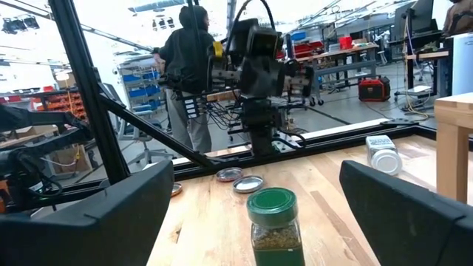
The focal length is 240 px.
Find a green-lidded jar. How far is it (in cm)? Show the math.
Location: (271, 204)
Endpoints: (251, 231), (299, 225)
Size in pixels = √((299 − 251)² + (231 − 225)²) = 48 px
Real size ≈ 4.1 cm
Distance from the camera = focal length × real size / size in pixels = 240 × 4.1 / 48 = 20.5 cm
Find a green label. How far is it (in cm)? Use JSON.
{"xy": [294, 253], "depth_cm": 19.8}
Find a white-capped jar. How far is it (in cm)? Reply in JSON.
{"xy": [385, 161], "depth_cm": 40.7}
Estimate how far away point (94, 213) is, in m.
0.06
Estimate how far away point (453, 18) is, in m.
2.79
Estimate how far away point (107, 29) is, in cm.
414.3
